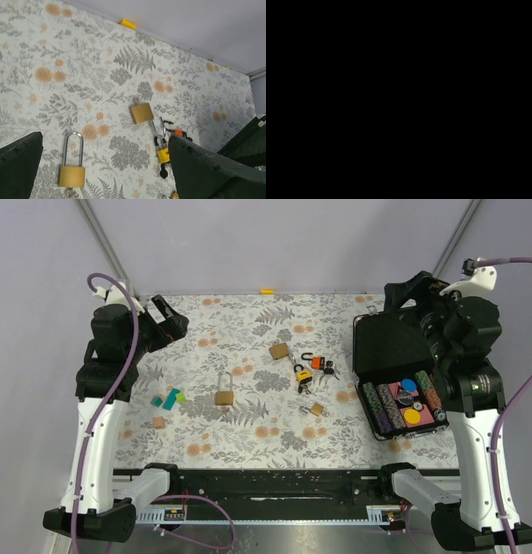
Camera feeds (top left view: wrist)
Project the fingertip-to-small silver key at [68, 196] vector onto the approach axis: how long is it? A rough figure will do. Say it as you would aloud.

sixty-six millimetres

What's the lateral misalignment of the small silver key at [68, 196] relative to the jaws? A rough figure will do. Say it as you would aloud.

eighty-three millimetres left

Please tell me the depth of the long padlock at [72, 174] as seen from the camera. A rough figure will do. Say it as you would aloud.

four hundred fifty-nine millimetres

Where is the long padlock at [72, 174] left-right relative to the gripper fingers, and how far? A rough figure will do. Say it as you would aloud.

seventy-three millimetres left

